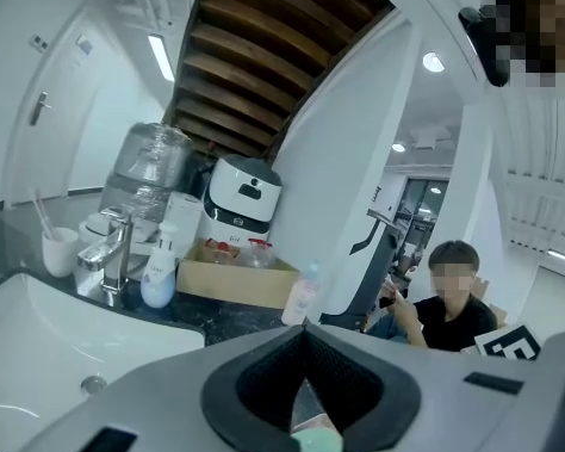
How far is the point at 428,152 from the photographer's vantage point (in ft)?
13.907

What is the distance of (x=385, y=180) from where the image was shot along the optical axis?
6.051m

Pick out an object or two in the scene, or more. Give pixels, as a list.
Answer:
- soap [320,447]

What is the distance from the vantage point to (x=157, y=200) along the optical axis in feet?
3.993

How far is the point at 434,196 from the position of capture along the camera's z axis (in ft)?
15.710

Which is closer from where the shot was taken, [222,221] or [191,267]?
[191,267]

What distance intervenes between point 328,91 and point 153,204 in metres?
1.928

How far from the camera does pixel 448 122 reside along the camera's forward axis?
290.6 centimetres

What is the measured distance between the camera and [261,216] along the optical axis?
137.2 centimetres

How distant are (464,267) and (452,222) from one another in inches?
28.76

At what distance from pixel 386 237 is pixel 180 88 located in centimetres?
241.7

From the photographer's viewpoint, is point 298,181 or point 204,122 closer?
point 298,181

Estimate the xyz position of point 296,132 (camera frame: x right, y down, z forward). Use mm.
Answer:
(154, -1154, 2101)

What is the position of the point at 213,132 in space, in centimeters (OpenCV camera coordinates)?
(-85.6, -114.7, 205.9)

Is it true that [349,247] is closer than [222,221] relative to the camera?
Yes

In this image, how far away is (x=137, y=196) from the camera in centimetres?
112.9

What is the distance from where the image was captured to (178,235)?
3.045 ft

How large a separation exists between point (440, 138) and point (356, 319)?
5.355 m
